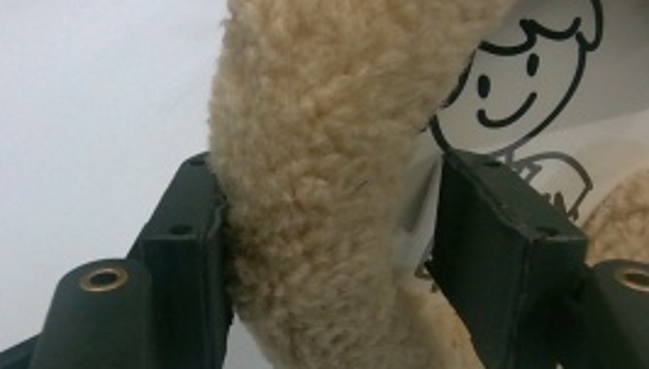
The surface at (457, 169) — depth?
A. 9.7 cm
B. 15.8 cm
A
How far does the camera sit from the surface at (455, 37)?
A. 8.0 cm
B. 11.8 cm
A
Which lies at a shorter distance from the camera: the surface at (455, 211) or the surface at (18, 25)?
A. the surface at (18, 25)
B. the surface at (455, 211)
B
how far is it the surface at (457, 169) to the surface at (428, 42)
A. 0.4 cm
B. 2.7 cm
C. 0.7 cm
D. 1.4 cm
B
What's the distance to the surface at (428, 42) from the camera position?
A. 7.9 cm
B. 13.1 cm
A
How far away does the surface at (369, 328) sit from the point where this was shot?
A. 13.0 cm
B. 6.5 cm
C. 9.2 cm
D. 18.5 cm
C
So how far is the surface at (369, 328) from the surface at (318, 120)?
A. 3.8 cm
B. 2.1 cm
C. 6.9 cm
A
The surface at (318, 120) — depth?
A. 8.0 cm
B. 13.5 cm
A
